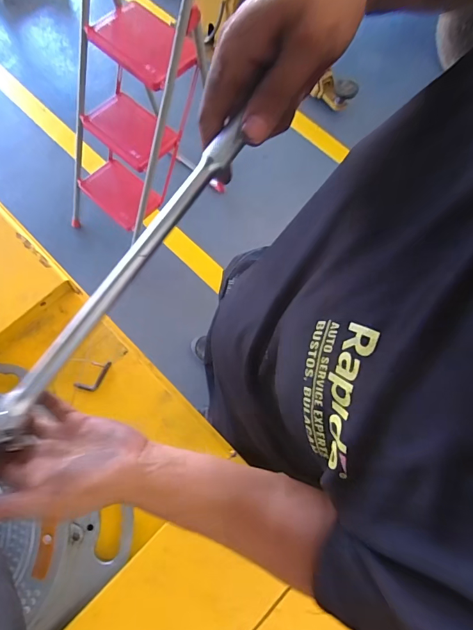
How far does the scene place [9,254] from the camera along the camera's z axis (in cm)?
57.0

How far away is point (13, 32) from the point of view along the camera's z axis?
1862 mm

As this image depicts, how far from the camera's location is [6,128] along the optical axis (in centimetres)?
169.7

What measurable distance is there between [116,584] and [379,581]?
1.359 ft

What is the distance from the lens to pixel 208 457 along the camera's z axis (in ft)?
1.117

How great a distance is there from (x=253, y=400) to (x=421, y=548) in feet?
0.746

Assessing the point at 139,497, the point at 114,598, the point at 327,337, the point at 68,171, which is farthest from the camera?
the point at 68,171

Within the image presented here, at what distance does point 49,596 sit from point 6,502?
29.2 cm

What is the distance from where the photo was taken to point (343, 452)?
217mm

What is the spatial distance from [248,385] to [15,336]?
0.422 meters

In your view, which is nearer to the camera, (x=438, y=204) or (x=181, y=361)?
(x=438, y=204)

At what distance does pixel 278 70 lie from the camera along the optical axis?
239 millimetres

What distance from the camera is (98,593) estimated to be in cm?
44.1

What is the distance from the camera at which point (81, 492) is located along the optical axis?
0.257 meters

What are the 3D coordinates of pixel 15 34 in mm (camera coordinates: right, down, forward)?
(-1151, -1437, 1853)

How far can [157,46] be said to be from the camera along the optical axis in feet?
3.443

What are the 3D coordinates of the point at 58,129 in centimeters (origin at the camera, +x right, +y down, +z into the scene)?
(-85.9, -87.7, 170.6)

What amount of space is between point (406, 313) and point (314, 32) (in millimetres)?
168

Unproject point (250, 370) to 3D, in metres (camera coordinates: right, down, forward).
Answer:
(0.012, 0.062, 0.387)

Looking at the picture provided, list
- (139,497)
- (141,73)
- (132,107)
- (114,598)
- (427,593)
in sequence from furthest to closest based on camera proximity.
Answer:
(132,107) > (141,73) > (114,598) > (139,497) > (427,593)

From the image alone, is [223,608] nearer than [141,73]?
Yes

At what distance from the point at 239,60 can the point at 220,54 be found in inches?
0.48

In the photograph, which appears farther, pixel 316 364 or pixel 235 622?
pixel 235 622
